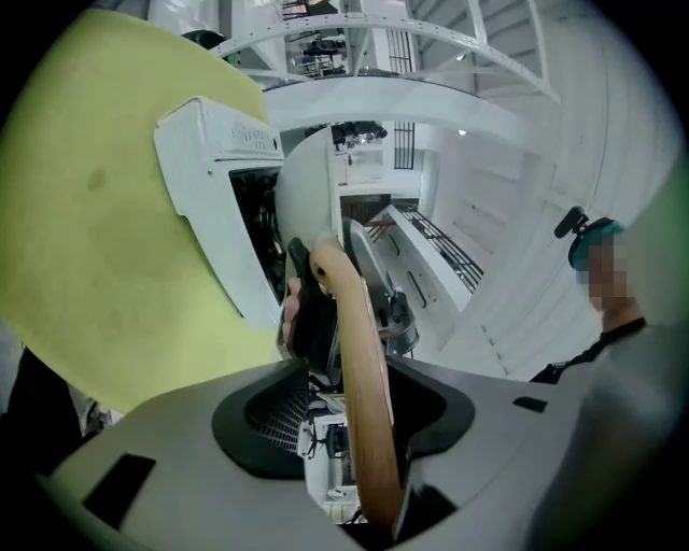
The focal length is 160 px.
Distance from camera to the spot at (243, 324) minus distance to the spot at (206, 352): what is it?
That's about 8.6 cm.
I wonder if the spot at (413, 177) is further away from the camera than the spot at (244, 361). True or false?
true
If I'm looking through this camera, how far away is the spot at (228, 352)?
I'd say 21.4 cm.
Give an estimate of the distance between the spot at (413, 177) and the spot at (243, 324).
Estimated: 678.4 cm.
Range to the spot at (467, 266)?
It's about 312.7 cm away.
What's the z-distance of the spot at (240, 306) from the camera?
23.4 cm, roughly.
